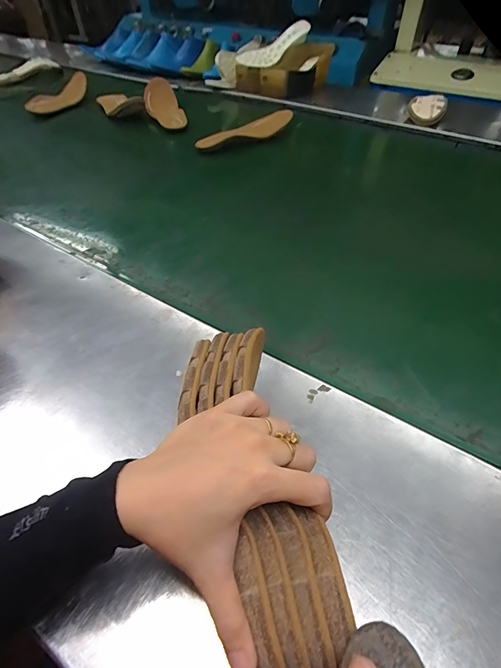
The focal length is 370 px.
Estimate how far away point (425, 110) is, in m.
0.898
